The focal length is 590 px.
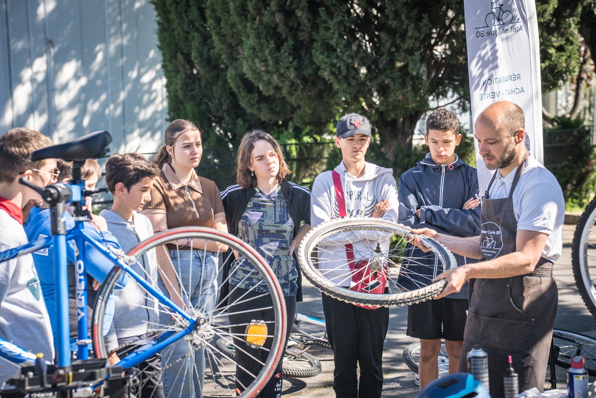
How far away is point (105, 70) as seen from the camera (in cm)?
1158

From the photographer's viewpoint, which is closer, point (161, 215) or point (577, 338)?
point (161, 215)

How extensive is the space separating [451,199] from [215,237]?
1984mm

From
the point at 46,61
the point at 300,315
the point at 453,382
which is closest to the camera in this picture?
the point at 453,382

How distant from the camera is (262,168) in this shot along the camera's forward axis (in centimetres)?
379

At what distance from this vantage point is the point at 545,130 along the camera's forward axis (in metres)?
12.5

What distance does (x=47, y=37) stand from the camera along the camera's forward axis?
426 inches

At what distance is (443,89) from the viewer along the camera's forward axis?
894 centimetres

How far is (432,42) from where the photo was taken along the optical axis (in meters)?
8.73

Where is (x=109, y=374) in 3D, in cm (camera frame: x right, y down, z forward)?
(-75, 70, 234)

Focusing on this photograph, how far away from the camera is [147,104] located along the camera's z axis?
12211mm

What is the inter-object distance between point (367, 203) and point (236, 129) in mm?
6502

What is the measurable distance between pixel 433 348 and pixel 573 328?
9.63ft

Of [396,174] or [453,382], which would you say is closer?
[453,382]

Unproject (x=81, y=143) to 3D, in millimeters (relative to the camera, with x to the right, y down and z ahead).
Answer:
(-848, -217, 2324)

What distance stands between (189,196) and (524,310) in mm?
2089

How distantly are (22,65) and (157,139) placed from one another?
291 centimetres

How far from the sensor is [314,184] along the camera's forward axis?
3844mm

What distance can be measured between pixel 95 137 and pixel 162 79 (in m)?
10.4

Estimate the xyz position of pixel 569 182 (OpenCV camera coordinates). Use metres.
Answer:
(5.83, -0.35, 12.73)

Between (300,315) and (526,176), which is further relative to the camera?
(300,315)

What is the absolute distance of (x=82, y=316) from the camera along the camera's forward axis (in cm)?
247

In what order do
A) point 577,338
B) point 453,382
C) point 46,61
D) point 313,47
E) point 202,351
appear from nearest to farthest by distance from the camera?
point 453,382 < point 202,351 < point 577,338 < point 313,47 < point 46,61
